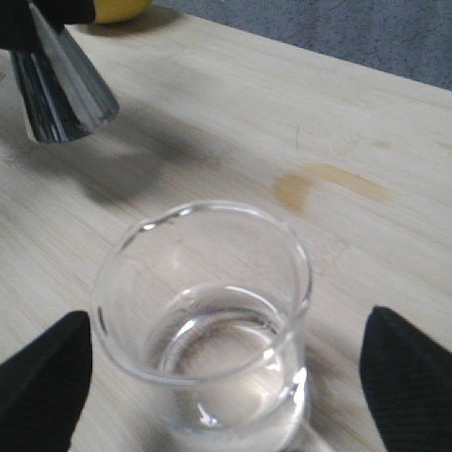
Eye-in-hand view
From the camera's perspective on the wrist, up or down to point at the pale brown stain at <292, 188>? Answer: up
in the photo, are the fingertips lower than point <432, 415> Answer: no
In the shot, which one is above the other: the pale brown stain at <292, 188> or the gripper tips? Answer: the pale brown stain at <292, 188>
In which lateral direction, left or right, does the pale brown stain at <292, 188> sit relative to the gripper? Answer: right
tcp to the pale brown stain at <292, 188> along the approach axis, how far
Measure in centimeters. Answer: about 9.8 centimetres
